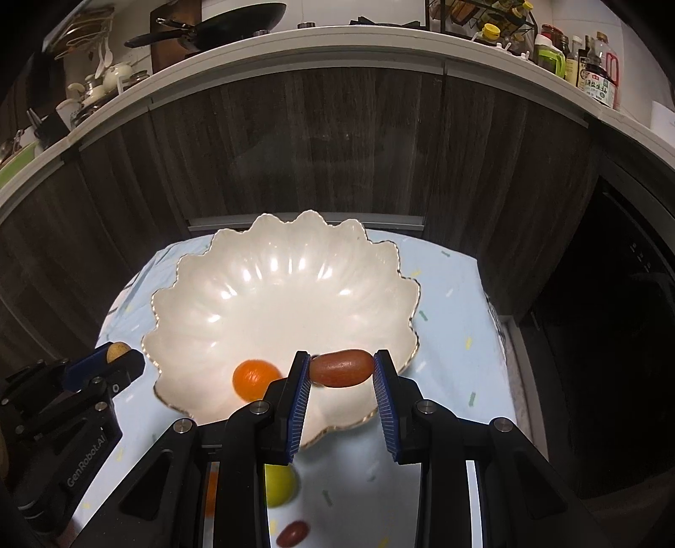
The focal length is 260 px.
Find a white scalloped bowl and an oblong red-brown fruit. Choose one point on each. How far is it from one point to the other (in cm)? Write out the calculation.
White scalloped bowl: at (273, 290), depth ≈ 32.9 cm
Oblong red-brown fruit: at (345, 368), depth ≈ 11.3 cm
Difference across the image ≈ 9.7 cm
Depth difference = 32.9 − 11.3 = 21.6 cm
Total distance = √(difference across the image² + depth difference²) = √(9.7² + 21.6²) = 23.7 cm
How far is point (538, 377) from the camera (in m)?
0.582
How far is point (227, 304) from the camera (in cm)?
31.0
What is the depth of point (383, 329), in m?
0.260
